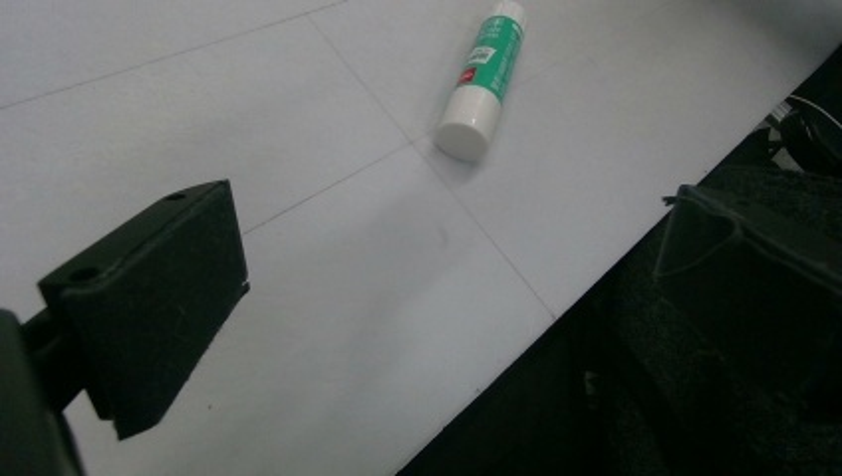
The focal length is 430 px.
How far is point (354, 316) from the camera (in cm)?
17.1
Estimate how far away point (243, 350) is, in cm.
15.5
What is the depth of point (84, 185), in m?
0.16
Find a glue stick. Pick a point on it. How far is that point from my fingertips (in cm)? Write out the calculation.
Where the fingertips would meet: at (440, 219), depth ≈ 10.8 cm
Glue stick: at (465, 127), depth ≈ 19.6 cm
Ahead = object depth - fingertip depth = 19.6 - 10.8 = 8.8 cm
Right of the fingertips ≈ 1.5 cm
Down from the fingertips ≈ -4.6 cm
Straight-line distance = sqrt(ahead^2 + right^2 + down^2) = sqrt(8.8^2 + 1.5^2 + (-4.6)^2) = 10.0 cm
